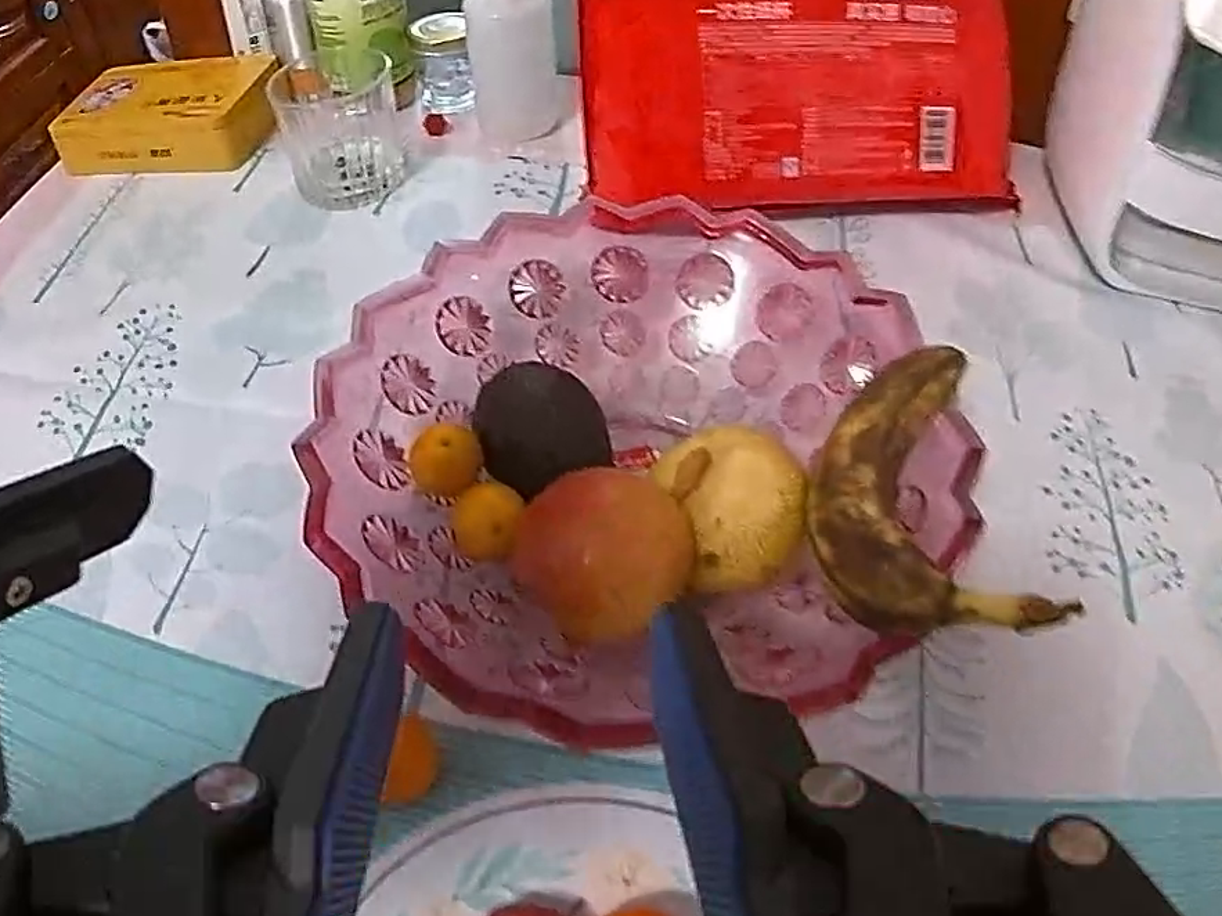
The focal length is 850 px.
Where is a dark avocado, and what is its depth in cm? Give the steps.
Location: (544, 428)
Edge pixels: (481, 449), (595, 400)
Apparent size = sqrt((595 - 481)^2 + (449 - 400)^2) = 124 px
Actual size ≈ 5.2 cm
Depth = focal length * actual size / apparent size = 850 * 5.2 / 124 = 35.6 cm
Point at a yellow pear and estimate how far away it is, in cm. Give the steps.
Location: (735, 502)
Edge pixels: (711, 427), (766, 585)
Apparent size = sqrt((766 - 711)^2 + (585 - 427)^2) = 167 px
Actual size ≈ 6.5 cm
Depth = focal length * actual size / apparent size = 850 * 6.5 / 167 = 33.1 cm
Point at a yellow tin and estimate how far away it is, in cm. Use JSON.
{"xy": [162, 118], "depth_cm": 57.3}
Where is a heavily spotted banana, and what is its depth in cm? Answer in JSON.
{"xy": [880, 502], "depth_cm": 28.2}
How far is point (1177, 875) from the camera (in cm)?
23.5
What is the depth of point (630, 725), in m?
0.25
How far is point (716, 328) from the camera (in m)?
0.41
